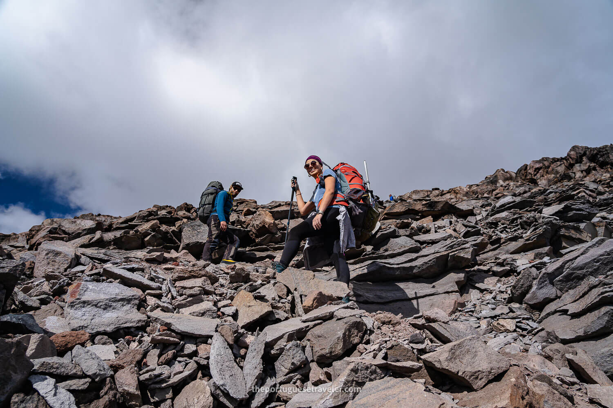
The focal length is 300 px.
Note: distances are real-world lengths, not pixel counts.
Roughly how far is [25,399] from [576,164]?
153ft

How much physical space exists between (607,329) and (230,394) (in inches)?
216

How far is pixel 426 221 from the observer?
15367 mm

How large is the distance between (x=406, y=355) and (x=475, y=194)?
25832mm

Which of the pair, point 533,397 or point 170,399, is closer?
point 533,397

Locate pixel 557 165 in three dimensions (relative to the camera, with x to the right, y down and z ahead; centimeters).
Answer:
(2916, -448, 3516)

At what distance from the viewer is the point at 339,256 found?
241 inches

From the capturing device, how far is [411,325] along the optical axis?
5027 mm

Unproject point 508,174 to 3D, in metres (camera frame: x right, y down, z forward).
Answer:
(23.78, -3.44, 35.62)

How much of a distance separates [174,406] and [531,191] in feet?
83.4

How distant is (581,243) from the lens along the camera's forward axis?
9.77 m

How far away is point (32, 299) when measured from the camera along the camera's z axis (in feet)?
15.9

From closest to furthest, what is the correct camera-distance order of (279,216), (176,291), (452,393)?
1. (452,393)
2. (176,291)
3. (279,216)

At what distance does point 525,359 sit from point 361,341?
2.15 m

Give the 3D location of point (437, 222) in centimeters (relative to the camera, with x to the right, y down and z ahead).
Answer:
(635, 92, 1464)

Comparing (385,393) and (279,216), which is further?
(279,216)

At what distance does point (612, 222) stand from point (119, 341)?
52.1ft

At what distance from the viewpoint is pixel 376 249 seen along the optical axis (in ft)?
38.1

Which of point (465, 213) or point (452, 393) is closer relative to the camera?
point (452, 393)

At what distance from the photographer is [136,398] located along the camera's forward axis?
334 centimetres

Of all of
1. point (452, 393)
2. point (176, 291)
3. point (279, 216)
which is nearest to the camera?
point (452, 393)

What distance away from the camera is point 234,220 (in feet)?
50.8

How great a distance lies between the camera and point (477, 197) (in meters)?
23.2
